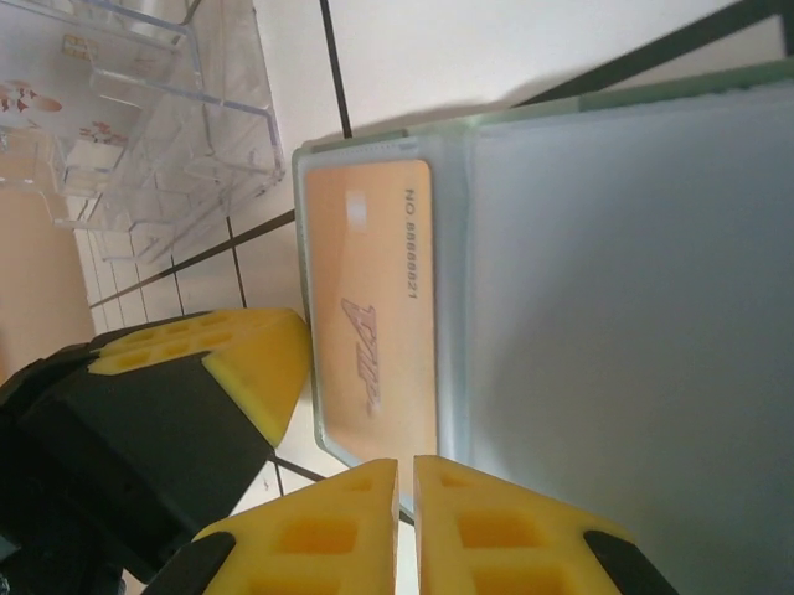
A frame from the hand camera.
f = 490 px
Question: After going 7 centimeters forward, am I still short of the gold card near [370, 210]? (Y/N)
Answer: N.

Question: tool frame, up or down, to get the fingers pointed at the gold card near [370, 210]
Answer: Up.

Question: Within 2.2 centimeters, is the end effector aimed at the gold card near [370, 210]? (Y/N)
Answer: N.

